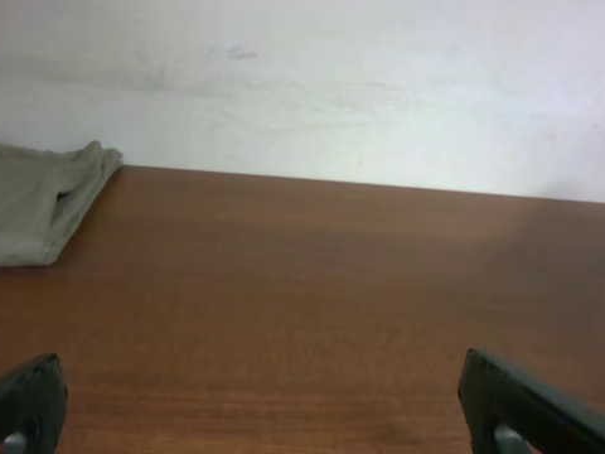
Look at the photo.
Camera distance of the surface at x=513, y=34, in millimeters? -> Approximately 552 mm
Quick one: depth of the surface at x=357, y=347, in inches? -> Approximately 13.5 in
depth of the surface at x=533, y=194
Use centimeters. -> Approximately 67.4 cm
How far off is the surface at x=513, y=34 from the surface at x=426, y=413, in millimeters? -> Approximately 494 mm
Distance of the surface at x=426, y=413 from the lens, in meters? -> Approximately 0.298 m
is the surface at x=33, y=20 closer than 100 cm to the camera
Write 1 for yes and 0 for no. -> 1
